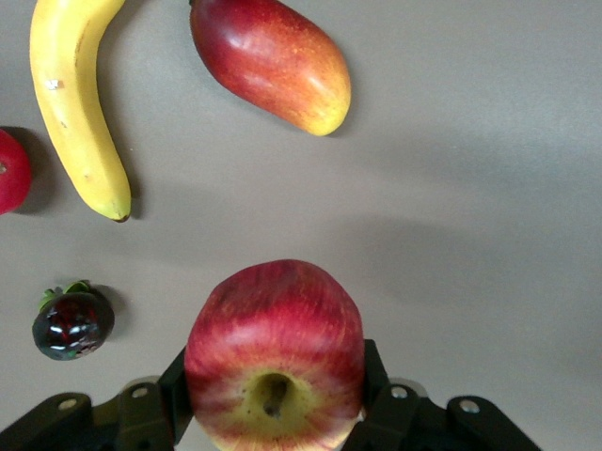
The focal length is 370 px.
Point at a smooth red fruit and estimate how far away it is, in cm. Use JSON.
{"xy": [9, 168], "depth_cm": 27.0}
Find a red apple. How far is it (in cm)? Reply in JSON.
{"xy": [273, 353], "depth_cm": 11.6}
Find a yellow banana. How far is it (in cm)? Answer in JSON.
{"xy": [75, 113], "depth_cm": 25.8}
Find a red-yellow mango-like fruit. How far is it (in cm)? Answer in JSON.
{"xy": [273, 61], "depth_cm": 21.9}
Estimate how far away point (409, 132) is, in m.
0.279
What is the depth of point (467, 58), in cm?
26.1
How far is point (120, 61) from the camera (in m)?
0.278
